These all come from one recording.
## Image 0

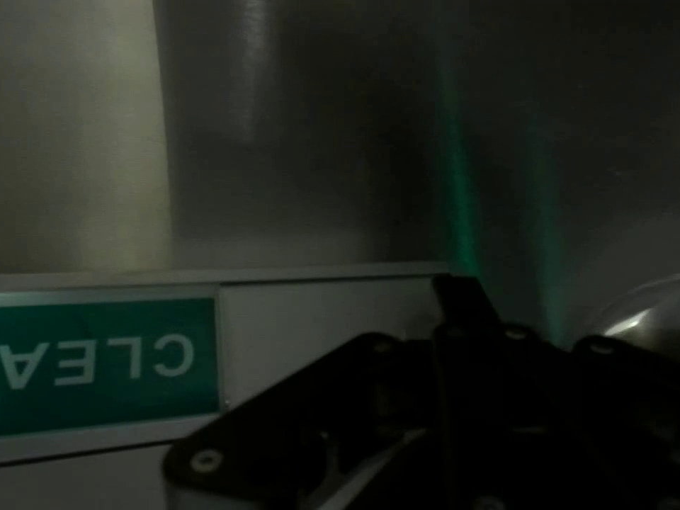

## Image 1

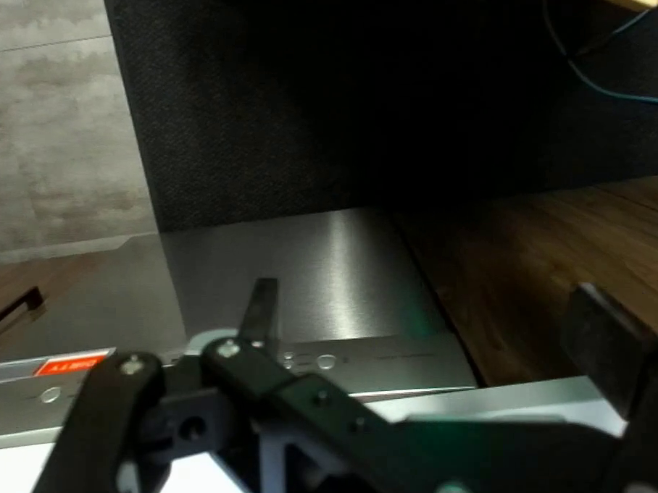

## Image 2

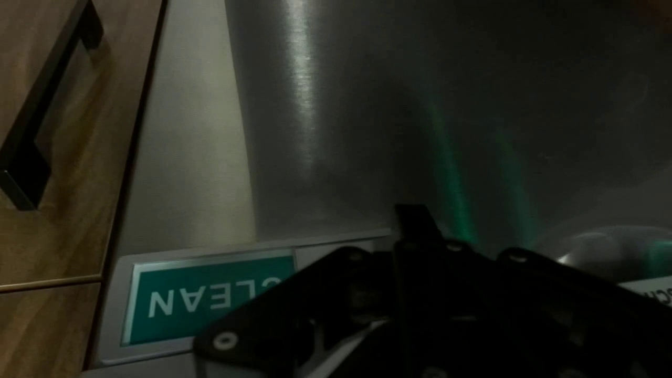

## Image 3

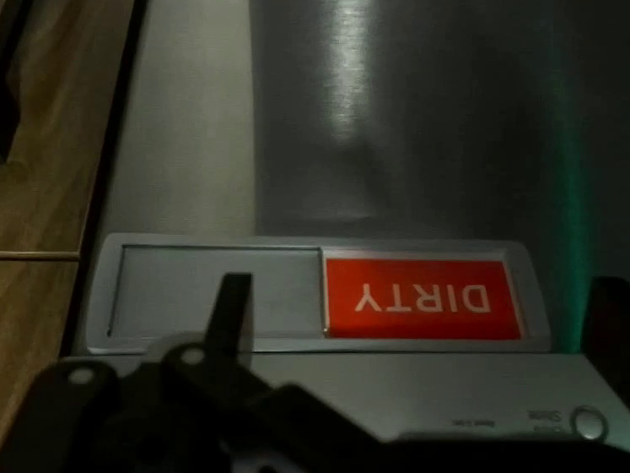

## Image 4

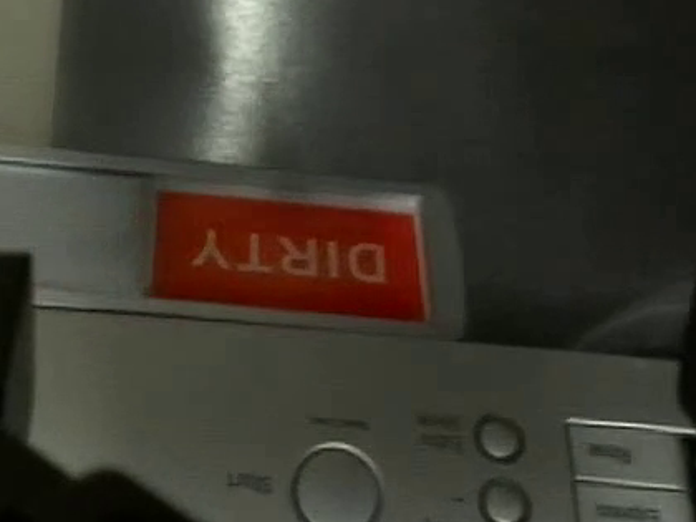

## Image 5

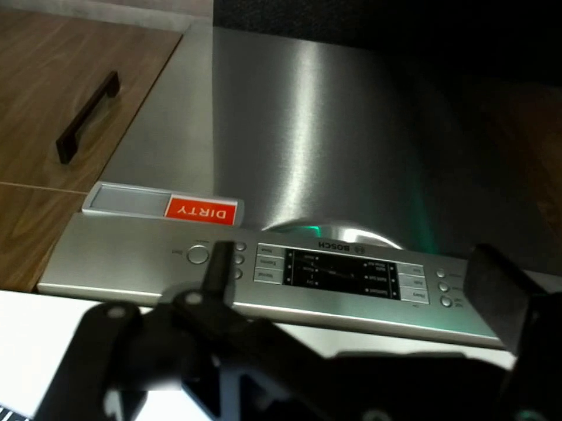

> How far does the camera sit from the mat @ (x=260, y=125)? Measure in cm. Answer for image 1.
Approx. 120.7 cm.
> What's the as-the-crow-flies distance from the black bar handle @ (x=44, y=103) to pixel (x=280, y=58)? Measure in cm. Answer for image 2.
Approx. 17.2 cm.
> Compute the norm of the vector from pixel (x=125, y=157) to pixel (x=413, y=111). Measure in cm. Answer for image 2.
Approx. 21.4 cm.
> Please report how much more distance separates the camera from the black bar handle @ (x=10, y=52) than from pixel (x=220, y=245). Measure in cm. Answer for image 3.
Approx. 4.9 cm.
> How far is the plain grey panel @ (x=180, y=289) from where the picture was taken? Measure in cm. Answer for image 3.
Approx. 23.9 cm.
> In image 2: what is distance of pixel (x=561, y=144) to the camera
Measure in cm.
Approx. 29.7 cm.
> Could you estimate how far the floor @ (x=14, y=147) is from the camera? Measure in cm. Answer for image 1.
Approx. 120.8 cm.
